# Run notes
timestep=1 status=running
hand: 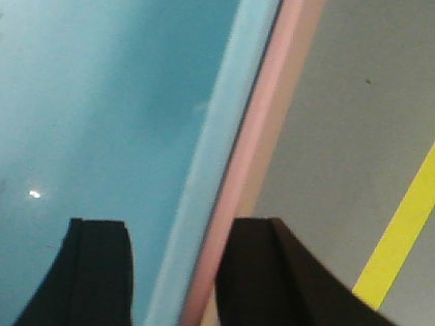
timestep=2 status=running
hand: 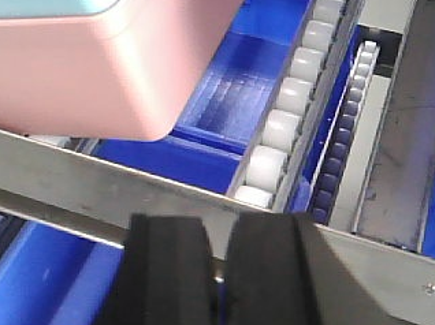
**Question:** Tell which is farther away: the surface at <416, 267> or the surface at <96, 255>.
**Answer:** The surface at <96, 255>.

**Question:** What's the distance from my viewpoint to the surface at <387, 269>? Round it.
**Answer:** 0.36 meters.

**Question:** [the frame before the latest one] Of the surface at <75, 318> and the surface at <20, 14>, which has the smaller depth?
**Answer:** The surface at <75, 318>.

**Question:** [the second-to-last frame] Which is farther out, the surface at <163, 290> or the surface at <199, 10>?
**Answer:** The surface at <199, 10>.

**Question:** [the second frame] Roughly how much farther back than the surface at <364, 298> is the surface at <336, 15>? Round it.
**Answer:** 0.46 meters.

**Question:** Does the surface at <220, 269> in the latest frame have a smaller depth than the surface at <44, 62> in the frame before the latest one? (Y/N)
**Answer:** N.

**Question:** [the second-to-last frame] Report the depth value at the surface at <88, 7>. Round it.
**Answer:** 0.20 meters.

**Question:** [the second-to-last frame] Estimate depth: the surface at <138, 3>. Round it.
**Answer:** 0.20 meters.

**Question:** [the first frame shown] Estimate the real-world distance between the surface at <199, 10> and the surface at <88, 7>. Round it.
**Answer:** 0.05 meters.

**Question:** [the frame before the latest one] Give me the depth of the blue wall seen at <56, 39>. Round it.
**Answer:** 0.20 meters.

